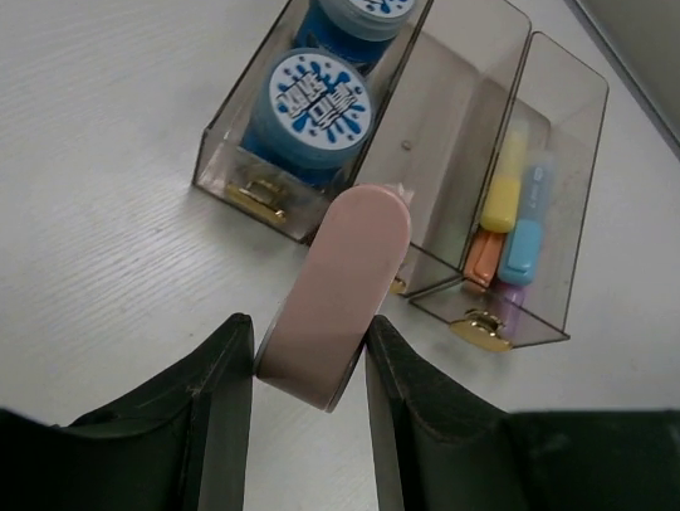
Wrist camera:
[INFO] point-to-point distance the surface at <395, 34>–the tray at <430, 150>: 3.6 inches.
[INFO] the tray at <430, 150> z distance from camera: 14.9 inches.
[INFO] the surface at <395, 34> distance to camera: 12.5 inches.
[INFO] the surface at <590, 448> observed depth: 1.3 inches.
